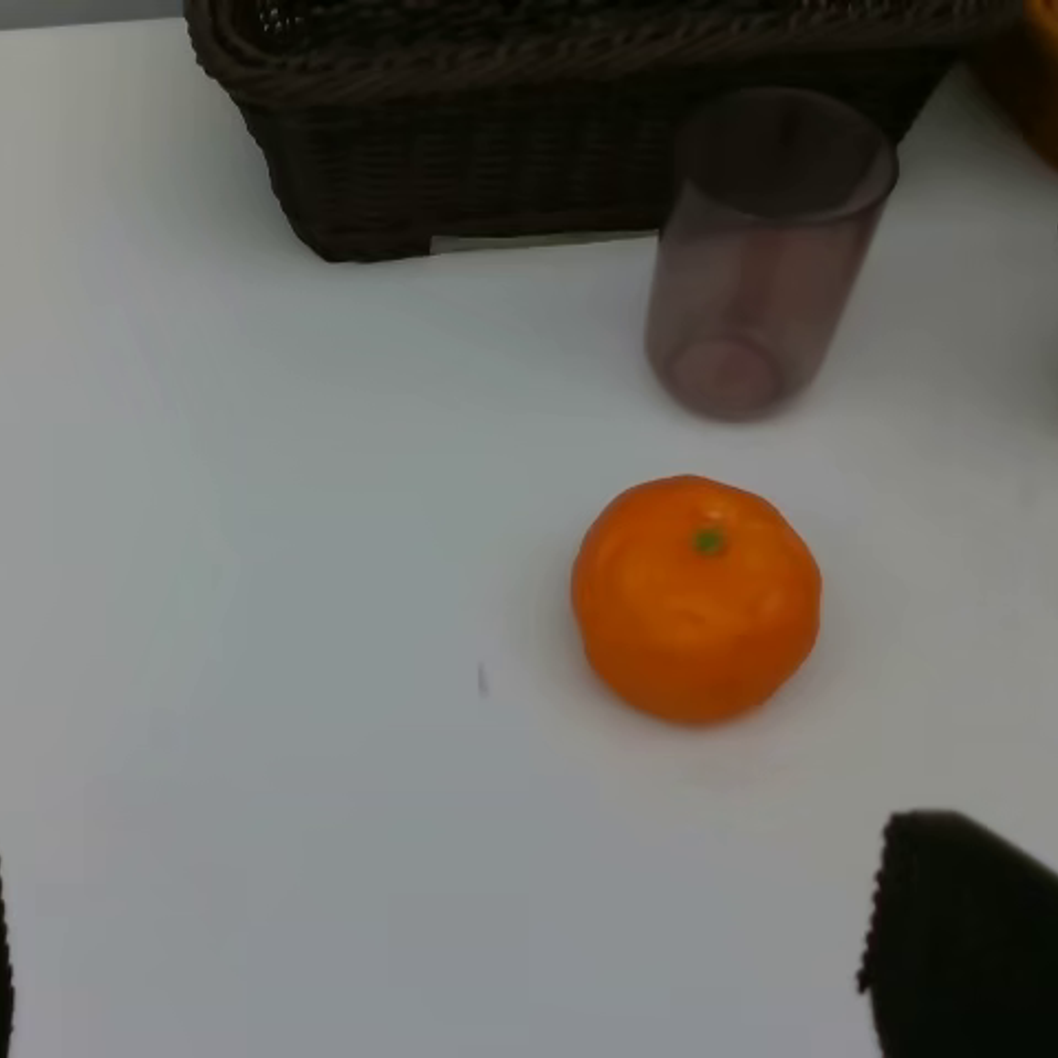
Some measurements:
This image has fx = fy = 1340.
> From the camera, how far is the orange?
39.2 centimetres.
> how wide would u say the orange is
7.4 centimetres.
